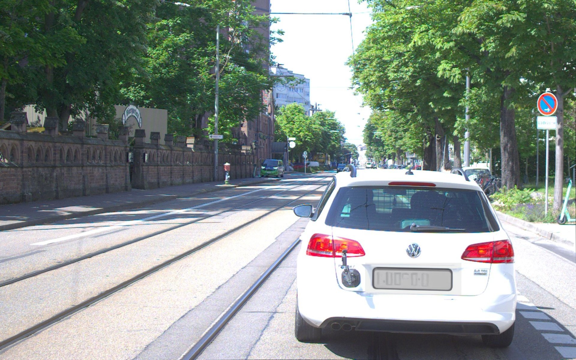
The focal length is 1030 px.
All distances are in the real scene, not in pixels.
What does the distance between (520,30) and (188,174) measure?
1355 inches

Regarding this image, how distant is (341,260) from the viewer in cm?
728

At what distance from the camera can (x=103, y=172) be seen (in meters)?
41.4

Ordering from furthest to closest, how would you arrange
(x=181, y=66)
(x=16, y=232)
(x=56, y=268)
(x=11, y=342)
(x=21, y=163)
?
(x=181, y=66)
(x=21, y=163)
(x=16, y=232)
(x=56, y=268)
(x=11, y=342)

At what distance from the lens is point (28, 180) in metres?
32.4

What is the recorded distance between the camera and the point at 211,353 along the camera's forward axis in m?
8.14

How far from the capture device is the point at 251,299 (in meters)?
11.3

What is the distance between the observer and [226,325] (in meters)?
9.42

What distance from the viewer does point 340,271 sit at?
7142 mm

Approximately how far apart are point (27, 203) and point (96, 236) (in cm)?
1165

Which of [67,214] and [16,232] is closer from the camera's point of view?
[16,232]

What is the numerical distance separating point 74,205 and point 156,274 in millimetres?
19566

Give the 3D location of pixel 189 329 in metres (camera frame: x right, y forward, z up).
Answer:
(-0.87, 9.27, -1.37)

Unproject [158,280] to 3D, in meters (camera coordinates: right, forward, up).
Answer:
(-1.61, 12.93, -1.31)

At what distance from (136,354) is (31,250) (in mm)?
9611

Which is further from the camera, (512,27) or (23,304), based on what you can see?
(512,27)

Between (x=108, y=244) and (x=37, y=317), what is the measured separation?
882 cm

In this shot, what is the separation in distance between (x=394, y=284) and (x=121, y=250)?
430 inches

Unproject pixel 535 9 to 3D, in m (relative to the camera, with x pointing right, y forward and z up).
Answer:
(6.37, 26.26, 4.24)

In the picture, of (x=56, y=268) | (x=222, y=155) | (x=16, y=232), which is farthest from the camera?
(x=222, y=155)

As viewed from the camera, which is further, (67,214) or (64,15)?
(64,15)

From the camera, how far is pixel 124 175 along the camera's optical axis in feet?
147

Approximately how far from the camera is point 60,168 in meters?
35.8
